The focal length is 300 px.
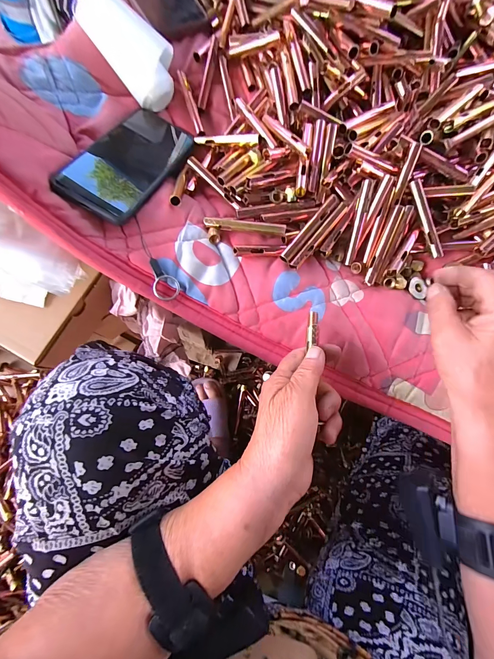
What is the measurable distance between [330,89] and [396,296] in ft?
0.813

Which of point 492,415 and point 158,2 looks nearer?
point 492,415

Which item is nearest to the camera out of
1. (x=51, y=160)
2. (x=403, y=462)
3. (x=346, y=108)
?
(x=51, y=160)

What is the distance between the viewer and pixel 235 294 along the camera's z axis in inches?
11.75

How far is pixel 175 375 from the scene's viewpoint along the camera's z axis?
0.289 meters

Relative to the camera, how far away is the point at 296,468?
207mm

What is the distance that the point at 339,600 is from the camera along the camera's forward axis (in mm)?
340

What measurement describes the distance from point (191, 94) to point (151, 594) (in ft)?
1.565

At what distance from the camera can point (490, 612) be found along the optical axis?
0.202m

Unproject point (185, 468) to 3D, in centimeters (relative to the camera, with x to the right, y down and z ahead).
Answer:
(-5.0, 11.3, 24.0)

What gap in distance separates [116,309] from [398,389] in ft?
1.141

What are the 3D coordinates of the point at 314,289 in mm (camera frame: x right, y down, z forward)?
(69, -42, 305)

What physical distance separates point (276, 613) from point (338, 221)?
392 millimetres

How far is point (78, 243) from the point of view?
10.45 inches

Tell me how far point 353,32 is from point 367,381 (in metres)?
0.381

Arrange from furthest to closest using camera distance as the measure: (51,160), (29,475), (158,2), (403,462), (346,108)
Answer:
(158,2)
(403,462)
(346,108)
(51,160)
(29,475)

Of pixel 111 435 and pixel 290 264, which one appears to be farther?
pixel 290 264

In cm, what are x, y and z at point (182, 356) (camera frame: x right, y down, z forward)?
(-9.3, 3.8, 42.8)

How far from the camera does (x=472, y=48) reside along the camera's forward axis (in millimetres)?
389

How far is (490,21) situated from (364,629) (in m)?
0.736

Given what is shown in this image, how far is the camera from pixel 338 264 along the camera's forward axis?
0.324m

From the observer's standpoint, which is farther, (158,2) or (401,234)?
(158,2)

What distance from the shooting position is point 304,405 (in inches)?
8.40
